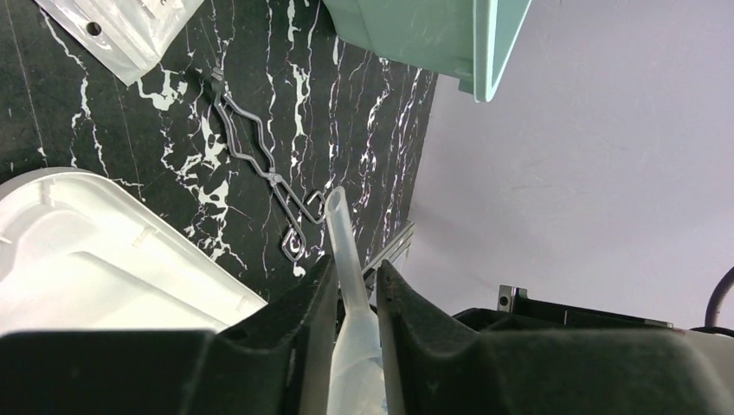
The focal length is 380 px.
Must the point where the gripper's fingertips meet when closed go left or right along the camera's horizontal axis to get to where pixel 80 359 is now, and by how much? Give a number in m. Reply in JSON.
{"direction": "left", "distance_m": 0.022}

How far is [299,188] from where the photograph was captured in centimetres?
36.9

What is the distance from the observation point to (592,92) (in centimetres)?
58.0

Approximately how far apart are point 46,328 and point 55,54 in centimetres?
13.3

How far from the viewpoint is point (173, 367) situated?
0.031 meters

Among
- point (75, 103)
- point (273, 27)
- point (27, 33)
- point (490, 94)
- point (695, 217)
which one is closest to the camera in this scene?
point (27, 33)

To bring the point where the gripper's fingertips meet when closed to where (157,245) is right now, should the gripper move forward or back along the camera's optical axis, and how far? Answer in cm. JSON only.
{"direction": "forward", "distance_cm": 7.8}

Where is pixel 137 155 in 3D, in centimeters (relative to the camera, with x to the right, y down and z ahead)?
(-12.4, -3.1, 20.6)

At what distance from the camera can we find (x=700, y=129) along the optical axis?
1.772 feet

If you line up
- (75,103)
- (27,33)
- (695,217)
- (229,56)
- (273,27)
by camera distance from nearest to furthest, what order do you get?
(27,33) → (75,103) → (229,56) → (273,27) → (695,217)

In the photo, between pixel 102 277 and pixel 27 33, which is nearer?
pixel 27 33

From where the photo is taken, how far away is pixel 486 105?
25.70 inches

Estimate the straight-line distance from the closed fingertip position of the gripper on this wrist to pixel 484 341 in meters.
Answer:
0.117

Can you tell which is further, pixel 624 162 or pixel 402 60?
pixel 624 162

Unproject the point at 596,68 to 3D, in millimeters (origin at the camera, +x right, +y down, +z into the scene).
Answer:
(362, -218, 567)

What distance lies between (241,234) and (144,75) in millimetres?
149

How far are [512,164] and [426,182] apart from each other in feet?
0.550

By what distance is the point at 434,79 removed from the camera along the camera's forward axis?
2.079 ft

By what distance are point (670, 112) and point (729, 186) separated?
0.460 feet

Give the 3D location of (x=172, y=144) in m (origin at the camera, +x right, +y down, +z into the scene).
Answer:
(-0.113, -0.040, 0.224)

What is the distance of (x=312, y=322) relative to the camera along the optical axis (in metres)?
0.078

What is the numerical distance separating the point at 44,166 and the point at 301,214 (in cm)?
23.6

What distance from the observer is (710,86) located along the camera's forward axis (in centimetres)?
51.9

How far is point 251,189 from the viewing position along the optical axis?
0.997 feet

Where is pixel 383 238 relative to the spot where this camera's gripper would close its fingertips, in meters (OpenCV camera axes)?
(0.043, 0.030, 0.520)

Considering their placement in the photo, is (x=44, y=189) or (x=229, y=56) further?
(x=229, y=56)

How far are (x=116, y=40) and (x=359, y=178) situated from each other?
339 millimetres
